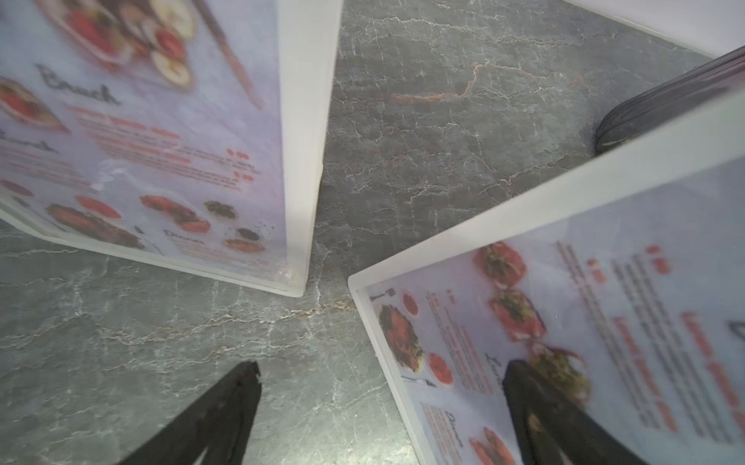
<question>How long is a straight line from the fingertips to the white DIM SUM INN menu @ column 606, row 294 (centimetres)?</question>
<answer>7.4 cm</answer>
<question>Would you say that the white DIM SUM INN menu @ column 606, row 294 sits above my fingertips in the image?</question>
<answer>yes</answer>
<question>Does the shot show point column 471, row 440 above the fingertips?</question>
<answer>no</answer>
